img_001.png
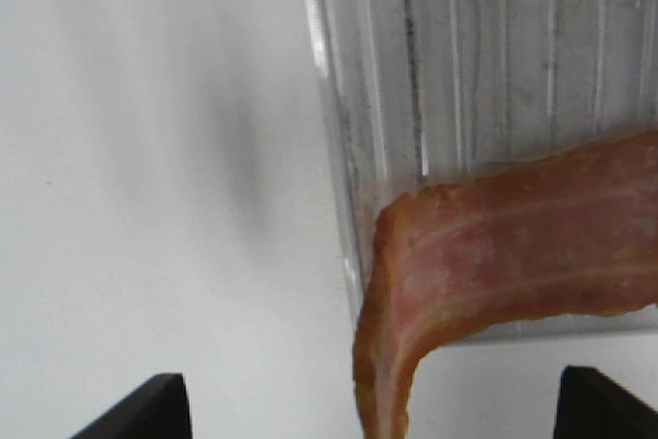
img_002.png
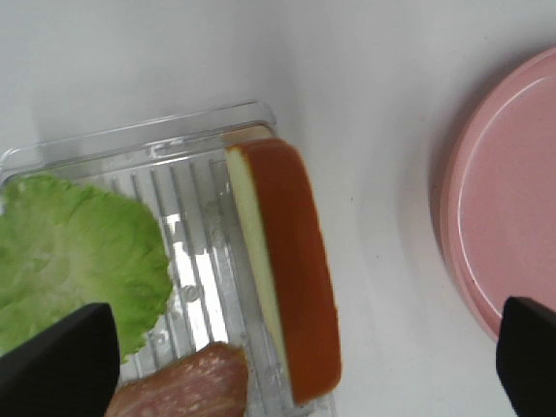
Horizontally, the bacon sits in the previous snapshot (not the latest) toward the right.
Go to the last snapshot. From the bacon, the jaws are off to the right as seen in the photo.
